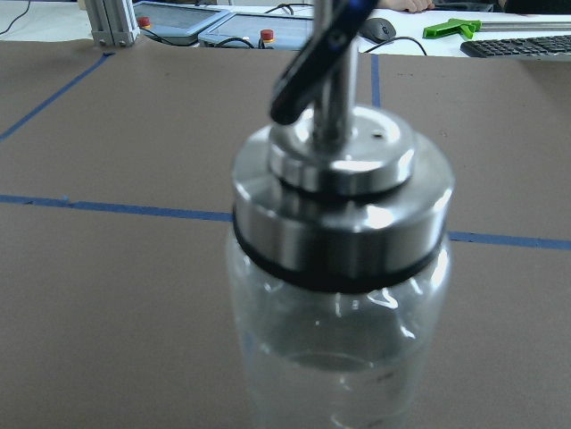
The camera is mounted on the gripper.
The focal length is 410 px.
1. I'd like to know which is nearer the camera: the point at 278,15 or the point at 464,148.
the point at 464,148
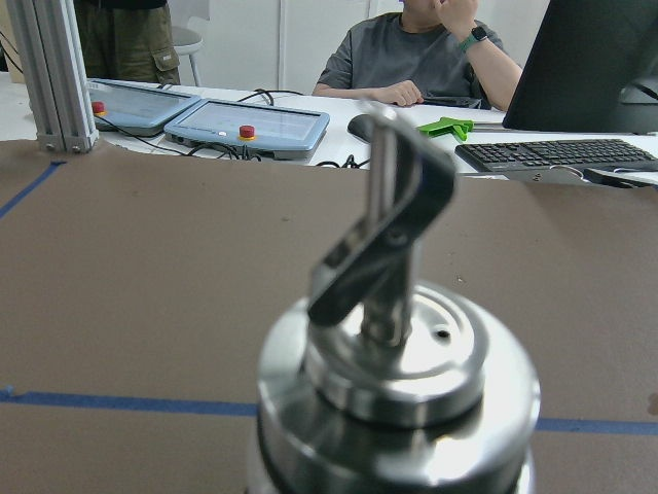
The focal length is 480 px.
2. I'd like to know which is nearer the camera: the point at 643,215 or the point at 466,110.
the point at 643,215
